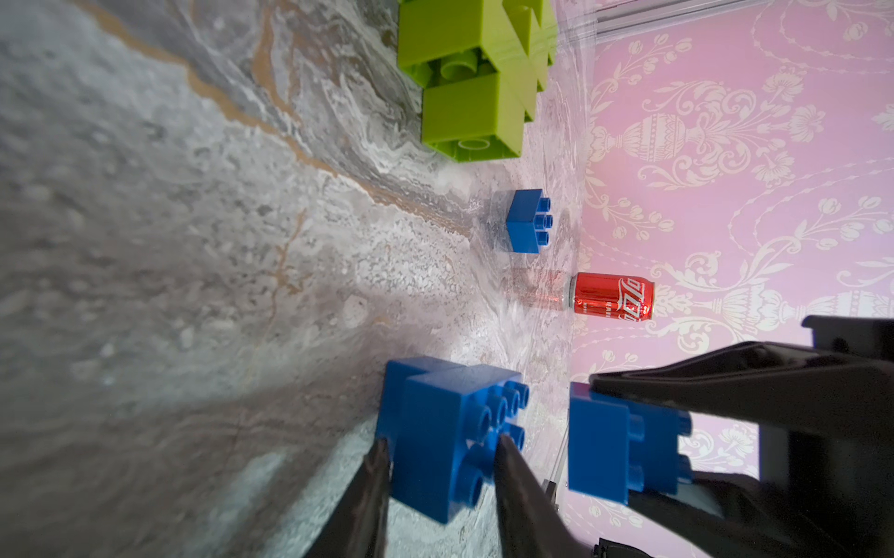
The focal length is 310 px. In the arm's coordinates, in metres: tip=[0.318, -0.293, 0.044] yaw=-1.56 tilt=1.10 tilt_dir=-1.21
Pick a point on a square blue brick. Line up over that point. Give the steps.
Square blue brick: at (599, 439)
Spot straight below the gripper: (444, 451)
Gap right in the image: about 0.042 m
Gap up in the image: about -0.008 m (measured in the arm's xy plane; from this camera angle, the point appears above the landing spot)
Image right, in the arm's axes = (cos(yaw), sin(yaw)) = (cos(-1.56), sin(-1.56)) = (0.011, -1.000)
Image up, in the arm's axes = (-sin(yaw), cos(yaw)) = (1.000, 0.011)
Move = gap right * image right + gap up * image up = 0.042 * (0.011, -1.000) + (-0.008) * (1.000, 0.011) = (-0.008, -0.042) m
Goal = tip + move = (0.318, -0.293) + (-0.008, -0.042) = (0.310, -0.335) m
Length of the move = sqrt((-0.008)^2 + (-0.042)^2) = 0.043 m
Lined up already (within 0.02 m)? 0.043 >= 0.02, so no
